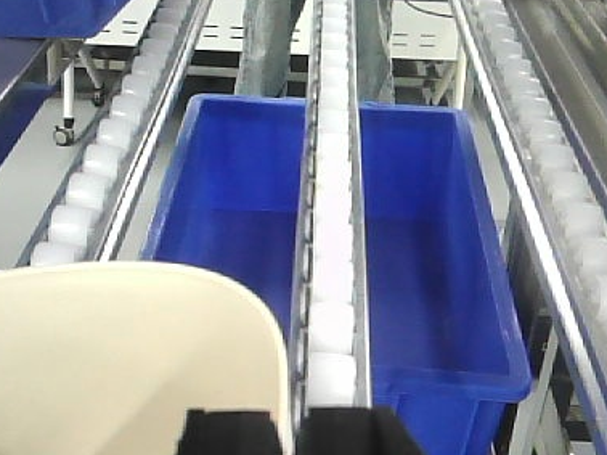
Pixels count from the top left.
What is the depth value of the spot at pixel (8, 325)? about 9.5 inches
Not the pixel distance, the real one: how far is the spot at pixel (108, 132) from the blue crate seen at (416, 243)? about 24.7 inches
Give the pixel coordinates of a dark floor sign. I can't answer that: there isn't a dark floor sign in the photo.
